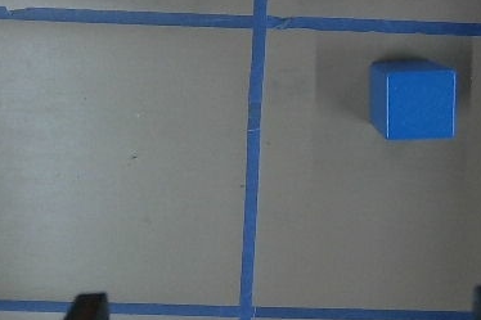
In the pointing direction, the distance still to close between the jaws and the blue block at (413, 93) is 26 cm.
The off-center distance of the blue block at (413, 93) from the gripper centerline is 10 cm to the right.
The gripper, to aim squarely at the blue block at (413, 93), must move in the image up.
